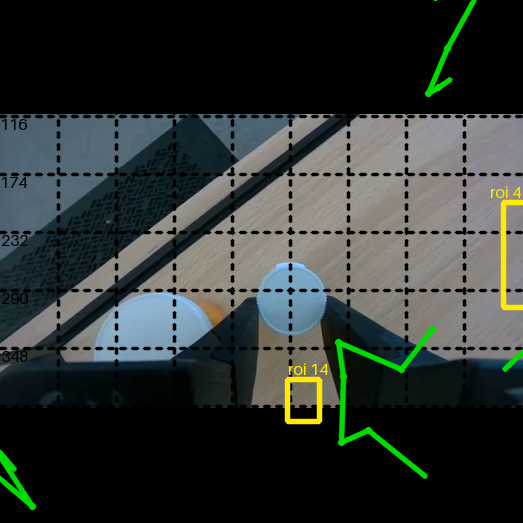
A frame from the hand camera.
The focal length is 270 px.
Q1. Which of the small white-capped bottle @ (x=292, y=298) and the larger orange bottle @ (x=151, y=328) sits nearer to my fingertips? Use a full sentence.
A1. Considering the small white-capped bottle @ (x=292, y=298) and the larger orange bottle @ (x=151, y=328), the one nearest the gripper tips turns out to be the small white-capped bottle.

